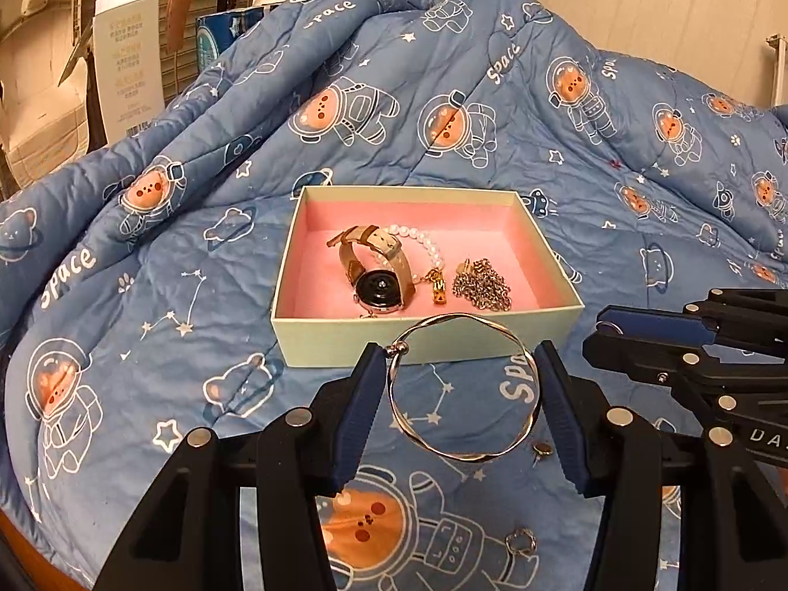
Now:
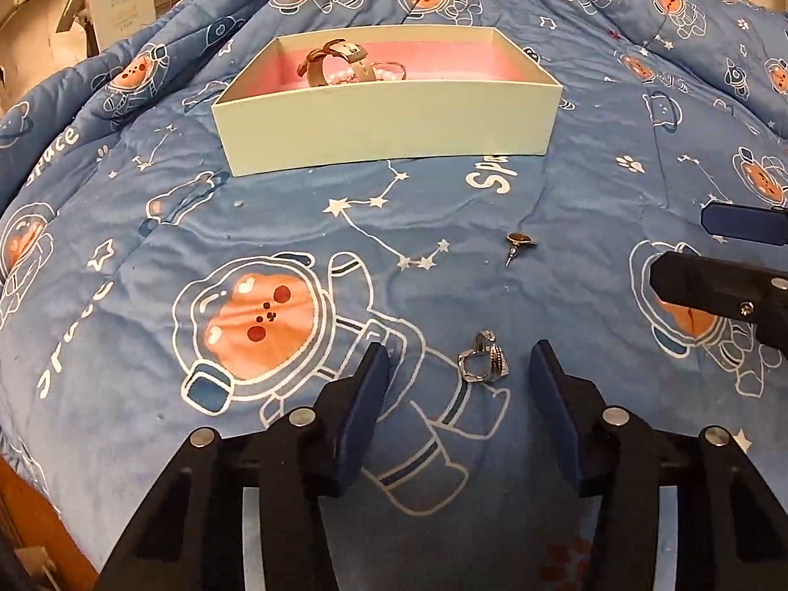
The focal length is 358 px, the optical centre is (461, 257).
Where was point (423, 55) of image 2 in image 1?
[446, 221]
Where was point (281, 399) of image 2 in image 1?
[390, 576]
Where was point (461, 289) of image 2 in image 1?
[504, 492]
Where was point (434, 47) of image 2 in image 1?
[458, 209]
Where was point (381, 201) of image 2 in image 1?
[436, 417]
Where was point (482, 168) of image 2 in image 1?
[511, 375]
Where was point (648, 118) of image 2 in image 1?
[643, 278]
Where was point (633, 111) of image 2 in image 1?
[631, 275]
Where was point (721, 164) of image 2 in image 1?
hidden
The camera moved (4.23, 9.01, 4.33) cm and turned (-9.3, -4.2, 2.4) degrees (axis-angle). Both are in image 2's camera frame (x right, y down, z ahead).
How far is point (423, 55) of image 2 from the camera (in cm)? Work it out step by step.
Match in image 1: (446, 221)
Lens distortion: too large to triangulate
Estimated depth ≈ 28.6 cm
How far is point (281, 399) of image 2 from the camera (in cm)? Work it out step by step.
Match in image 1: (390, 576)
Lens distortion: too large to triangulate
Estimated depth ≈ 10.1 cm
